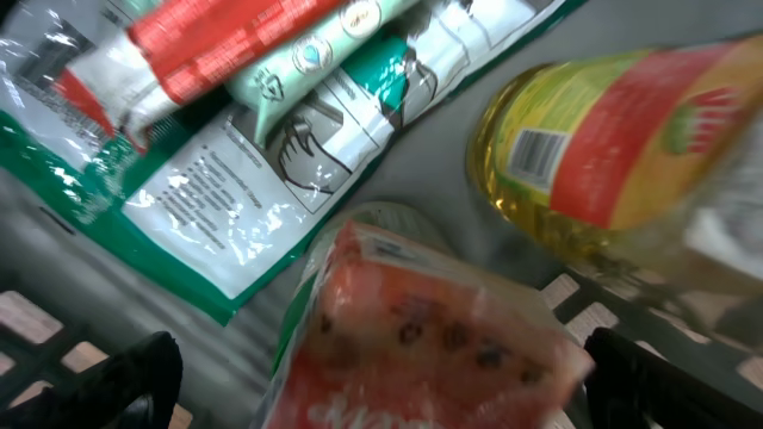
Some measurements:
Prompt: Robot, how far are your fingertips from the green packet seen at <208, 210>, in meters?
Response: approximately 0.103 meters

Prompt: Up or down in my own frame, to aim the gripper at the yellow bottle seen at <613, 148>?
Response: up

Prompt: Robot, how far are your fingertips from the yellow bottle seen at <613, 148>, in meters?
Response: approximately 0.071 meters

